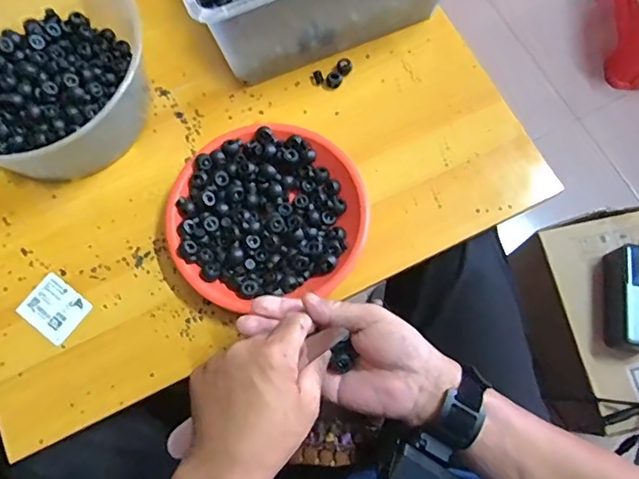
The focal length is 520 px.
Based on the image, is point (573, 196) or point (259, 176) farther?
point (573, 196)

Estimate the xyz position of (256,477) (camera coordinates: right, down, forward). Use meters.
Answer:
(-0.041, 0.156, 0.337)

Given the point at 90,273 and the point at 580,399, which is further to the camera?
the point at 580,399

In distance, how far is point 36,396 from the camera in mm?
489

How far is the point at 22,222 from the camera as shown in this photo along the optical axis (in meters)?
0.543

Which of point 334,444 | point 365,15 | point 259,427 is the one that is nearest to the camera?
point 259,427

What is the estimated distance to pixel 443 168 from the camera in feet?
1.789

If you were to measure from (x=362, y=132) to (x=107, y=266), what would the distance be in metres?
0.301

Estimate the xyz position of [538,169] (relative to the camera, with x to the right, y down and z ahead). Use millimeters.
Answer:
(233, -75, 543)

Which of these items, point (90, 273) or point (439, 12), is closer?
point (90, 273)

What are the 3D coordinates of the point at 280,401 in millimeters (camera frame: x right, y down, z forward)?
(-26, 110, 350)

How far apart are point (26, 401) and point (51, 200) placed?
20.2 cm

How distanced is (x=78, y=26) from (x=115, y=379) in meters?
0.378

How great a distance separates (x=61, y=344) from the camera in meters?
0.503

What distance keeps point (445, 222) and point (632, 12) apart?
0.813m

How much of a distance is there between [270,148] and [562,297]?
426 millimetres

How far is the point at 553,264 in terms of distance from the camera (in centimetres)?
68.0

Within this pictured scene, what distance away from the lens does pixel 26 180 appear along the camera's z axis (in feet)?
1.810

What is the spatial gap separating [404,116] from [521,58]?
69.7 centimetres

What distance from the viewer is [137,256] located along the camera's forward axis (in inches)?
20.77

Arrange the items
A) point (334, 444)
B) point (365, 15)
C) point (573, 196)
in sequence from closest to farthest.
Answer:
point (365, 15) < point (334, 444) < point (573, 196)

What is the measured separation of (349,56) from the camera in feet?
1.940

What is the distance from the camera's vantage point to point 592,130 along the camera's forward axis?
3.526 feet
